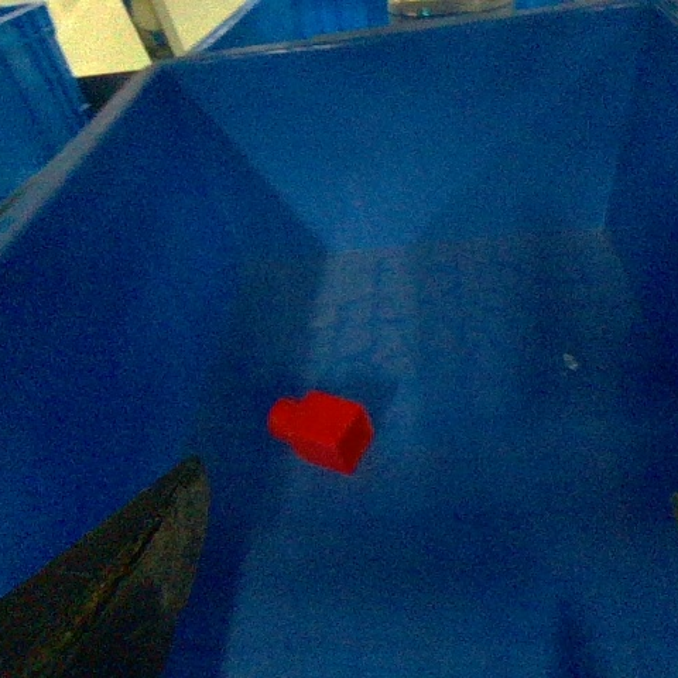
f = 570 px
**Please say distance from gripper finger tip until the small red plastic block.**
roughly 0.224 meters

